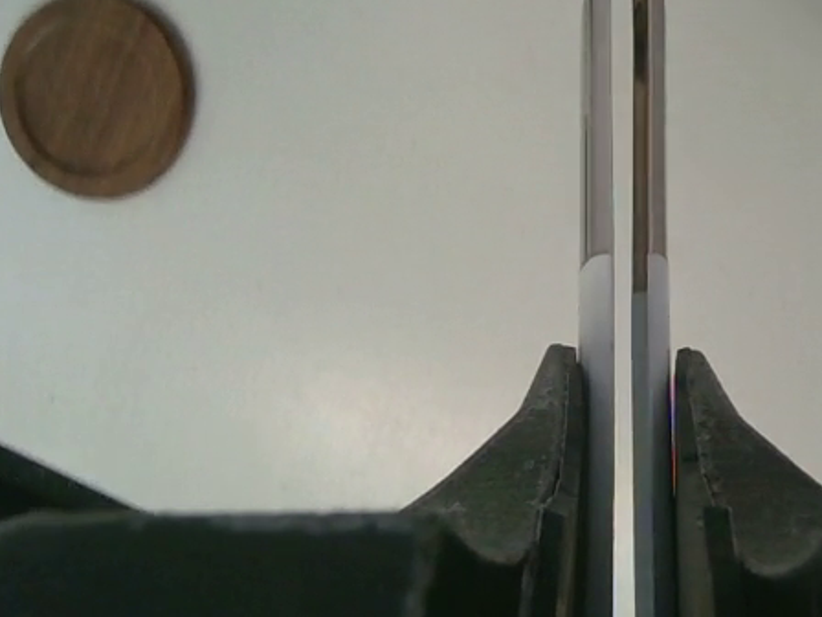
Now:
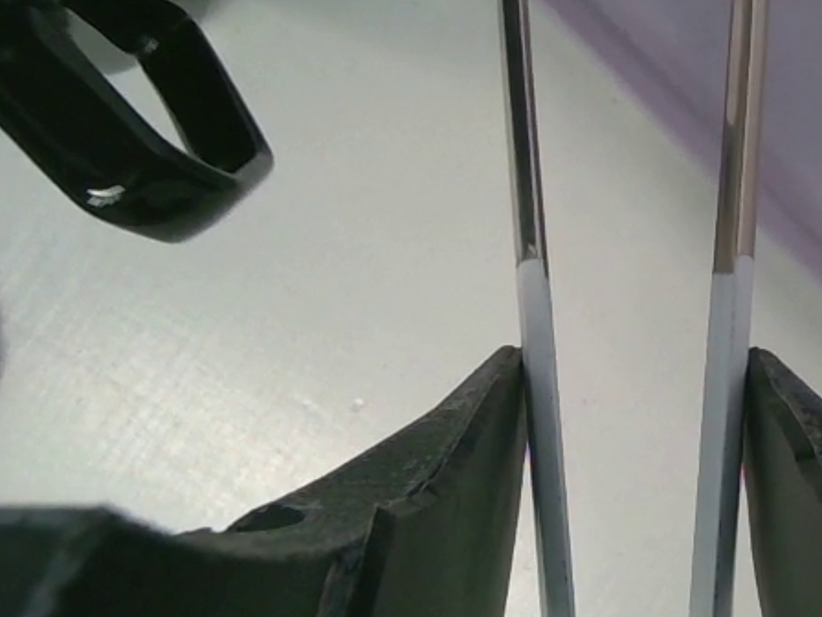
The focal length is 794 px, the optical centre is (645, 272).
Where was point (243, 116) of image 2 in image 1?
out of view
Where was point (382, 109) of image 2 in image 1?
out of view
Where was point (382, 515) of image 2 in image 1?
on the gripper
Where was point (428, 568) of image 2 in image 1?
on the gripper
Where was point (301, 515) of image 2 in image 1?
on the gripper
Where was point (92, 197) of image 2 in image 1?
out of view
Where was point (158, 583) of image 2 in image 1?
on the gripper
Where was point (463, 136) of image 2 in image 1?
out of view
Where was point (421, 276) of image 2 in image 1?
out of view
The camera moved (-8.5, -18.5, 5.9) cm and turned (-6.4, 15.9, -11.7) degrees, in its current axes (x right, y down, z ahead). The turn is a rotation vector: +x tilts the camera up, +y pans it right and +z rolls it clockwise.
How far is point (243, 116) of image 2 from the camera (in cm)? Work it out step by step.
Match in image 1: out of view, so can't triangulate
Depth ≈ 15.4 cm
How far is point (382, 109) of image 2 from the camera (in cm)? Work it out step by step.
Match in image 1: out of view, so can't triangulate
Depth ≈ 20.7 cm
